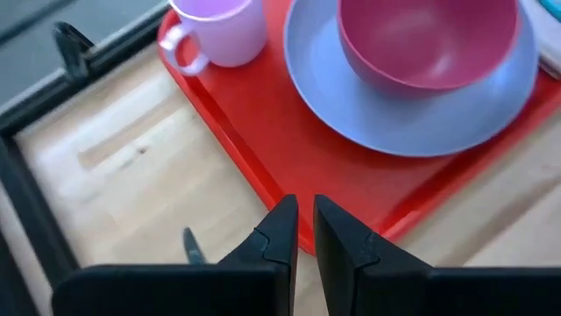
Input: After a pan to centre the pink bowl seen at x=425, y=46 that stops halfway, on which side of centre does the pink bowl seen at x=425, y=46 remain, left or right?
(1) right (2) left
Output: 1
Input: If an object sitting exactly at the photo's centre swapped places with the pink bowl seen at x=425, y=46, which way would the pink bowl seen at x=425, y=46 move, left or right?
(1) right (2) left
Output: 2
